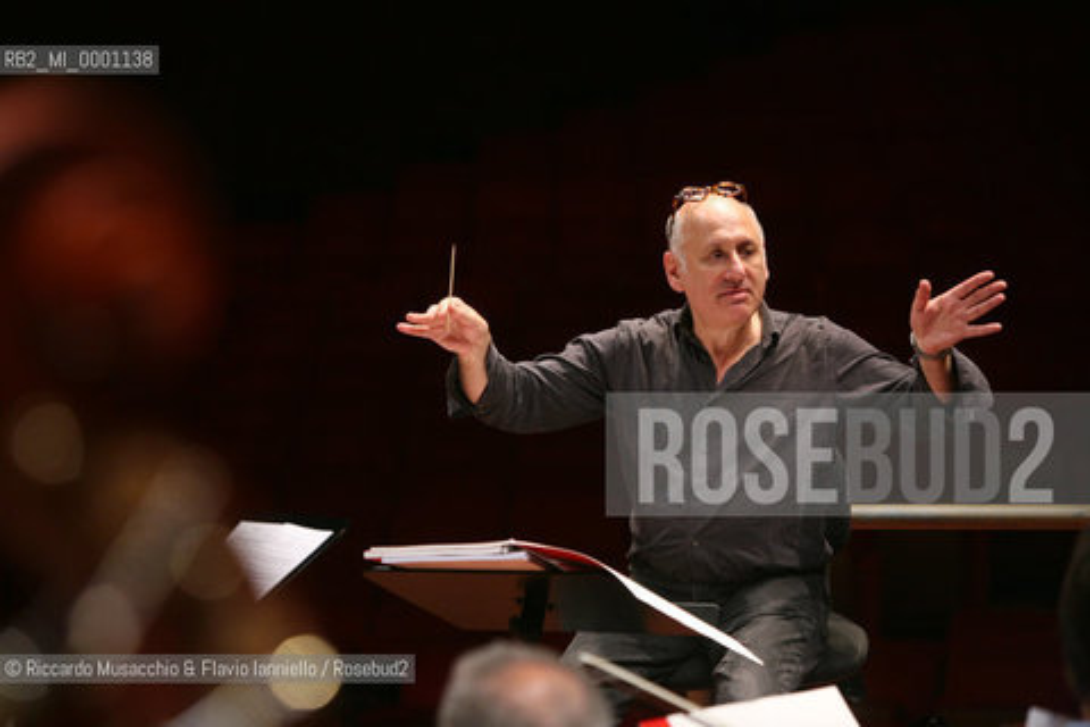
Q: Estimate the real-world distance between the white paper sheet at pixel column 273, row 550 and the black music stand at pixel column 532, row 603. Answer in m. No need to be exact.
A: 0.4
Q: The open score book: how long, in m? No need to be exact.
A: 0.6
Q: So how far is the dark gray shirt at pixel column 693, row 371 from the open score book at pixel column 537, row 562, in m? No need to be exact.
A: 0.7
